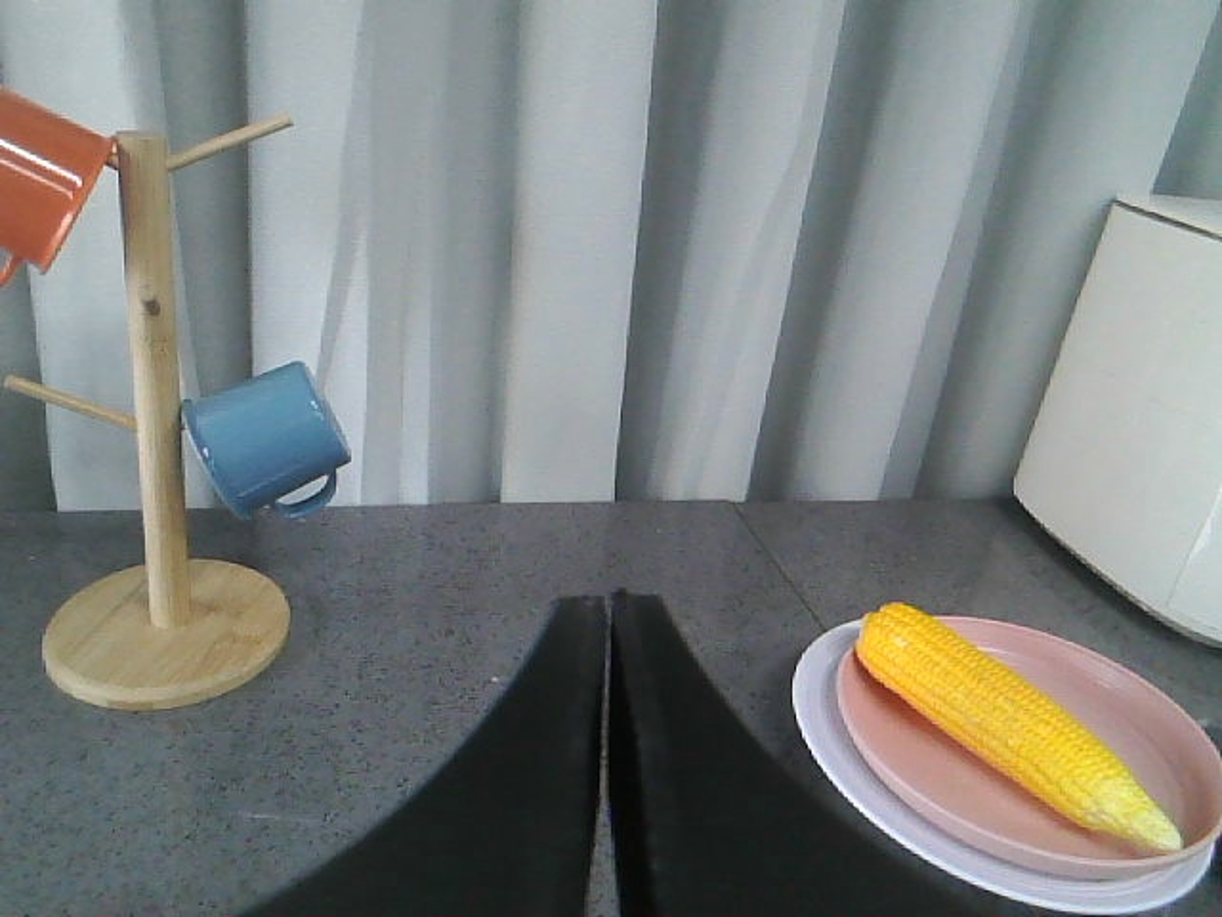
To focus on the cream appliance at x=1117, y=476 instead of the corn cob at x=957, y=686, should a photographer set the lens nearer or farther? farther
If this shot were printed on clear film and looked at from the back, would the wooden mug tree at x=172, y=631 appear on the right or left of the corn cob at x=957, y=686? right
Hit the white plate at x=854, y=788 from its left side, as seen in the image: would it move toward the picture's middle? no
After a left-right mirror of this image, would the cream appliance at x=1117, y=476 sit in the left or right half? left
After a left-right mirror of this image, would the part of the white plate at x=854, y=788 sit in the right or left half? left
